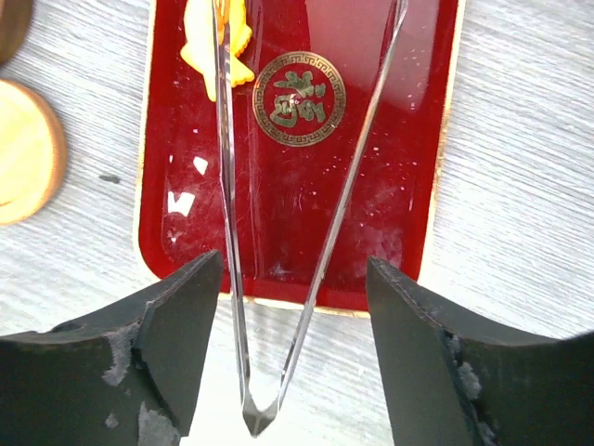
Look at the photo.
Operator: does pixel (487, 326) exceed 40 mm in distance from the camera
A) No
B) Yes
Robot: B)
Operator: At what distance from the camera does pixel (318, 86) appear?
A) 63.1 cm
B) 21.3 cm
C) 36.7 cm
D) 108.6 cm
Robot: B)
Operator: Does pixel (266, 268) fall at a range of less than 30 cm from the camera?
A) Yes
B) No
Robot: A)
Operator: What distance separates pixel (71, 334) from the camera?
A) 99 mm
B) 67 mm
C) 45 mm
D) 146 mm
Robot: B)
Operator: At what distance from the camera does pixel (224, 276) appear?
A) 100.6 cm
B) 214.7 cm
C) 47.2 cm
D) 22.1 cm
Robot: D)
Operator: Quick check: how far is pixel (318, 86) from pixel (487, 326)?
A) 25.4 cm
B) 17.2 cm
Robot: B)
